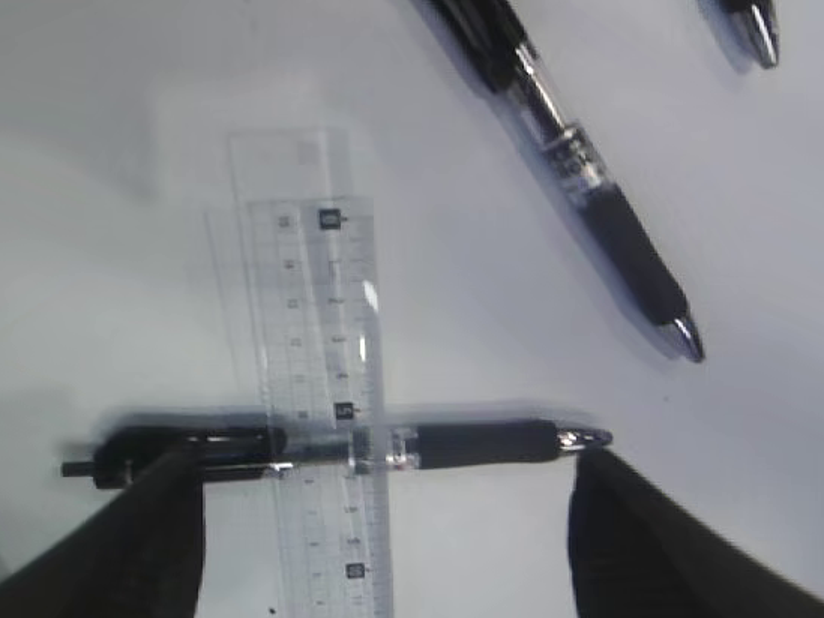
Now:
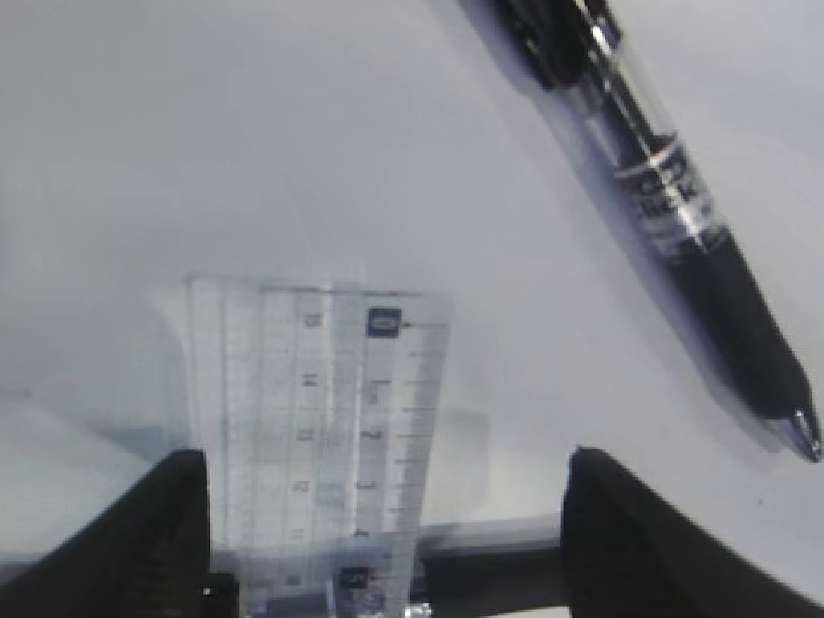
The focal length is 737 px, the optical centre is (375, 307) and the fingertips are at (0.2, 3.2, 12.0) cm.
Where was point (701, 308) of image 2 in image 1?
[603, 241]
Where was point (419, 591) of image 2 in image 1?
[413, 446]
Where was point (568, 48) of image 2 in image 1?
[502, 64]
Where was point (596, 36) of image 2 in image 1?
[519, 56]
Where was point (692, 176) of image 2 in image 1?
[589, 148]
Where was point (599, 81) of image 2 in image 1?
[523, 85]
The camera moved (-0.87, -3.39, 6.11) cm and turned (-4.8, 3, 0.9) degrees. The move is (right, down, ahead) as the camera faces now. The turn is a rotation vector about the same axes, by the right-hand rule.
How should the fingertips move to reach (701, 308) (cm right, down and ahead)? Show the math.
Same point in image 1: (603, 241)
Lens distortion: small
Corrected for the turn = (603, 241) rotated by (4.8, -3, -0.9) degrees = (562, 176)
Parallax in x = 562 - 701 = -139 px
Pixels from centre = 562 - 375 = 187 px
Depth = (focal length * move right - pixels from centre * move ahead) / parallax = (737 * (-0.87) - 187 * 6.11) / (-139) = (-641.19 - 1142.57) / (-139) = -1783.76 / (-139) = 12.8 cm
Right of the camera = (x - centre x) * depth / focal length = (701 - 375) * 12.8 / 737 = 5.7 cm
Down from the camera = (y - centre y) * depth / focal length = (308 - 307) * 12.8 / 737 = 0.0 cm
Offset = (right, down, depth) - fingertips = (5.7, 0.0, 12.8) - (0.2, 3.2, 12.0) = (5.5, -3.2, 0.8) cm
Would the fingertips close on that exact spot? no
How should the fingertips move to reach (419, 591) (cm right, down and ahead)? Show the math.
Same point in image 1: (413, 446)
Lens distortion: small
Corrected for the turn = (413, 446) rotated by (4.8, -3, -0.9) degrees = (376, 382)
Parallax in y = 382 - 591 = -209 px
Pixels from centre = 382 - 307 = 75 px
Depth = (focal length * move down - pixels from centre * move ahead) / parallax = (737 * (-3.39) - 75 * 6.11) / (-209) = (-2498.43 - 458.25) / (-209) = -2956.68 / (-209) = 14.1 cm
Right of the camera = (x - centre x) * depth / focal length = (419 - 375) * 14.1 / 737 = 0.8 cm
Down from the camera = (y - centre y) * depth / focal length = (591 - 307) * 14.1 / 737 = 5.4 cm
Offset = (right, down, depth) - fingertips = (0.8, 5.4, 14.1) - (0.2, 3.2, 12.0) = (0.6, 2.2, 2.1) cm
Would the fingertips close on that exact spot? no
